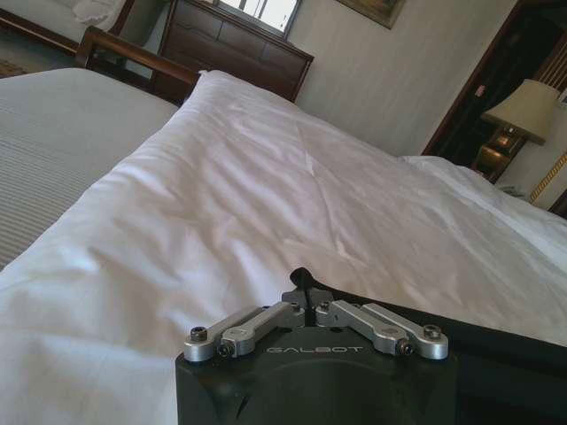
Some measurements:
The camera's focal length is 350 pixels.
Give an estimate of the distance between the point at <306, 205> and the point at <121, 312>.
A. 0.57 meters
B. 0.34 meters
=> B.
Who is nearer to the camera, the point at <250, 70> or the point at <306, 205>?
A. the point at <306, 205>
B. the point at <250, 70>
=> A.
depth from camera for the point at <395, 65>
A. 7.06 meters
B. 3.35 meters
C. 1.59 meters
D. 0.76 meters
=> B.
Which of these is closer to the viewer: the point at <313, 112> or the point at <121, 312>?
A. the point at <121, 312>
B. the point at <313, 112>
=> A.
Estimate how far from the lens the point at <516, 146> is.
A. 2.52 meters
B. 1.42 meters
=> A.
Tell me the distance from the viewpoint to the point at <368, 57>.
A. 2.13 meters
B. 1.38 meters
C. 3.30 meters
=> C.
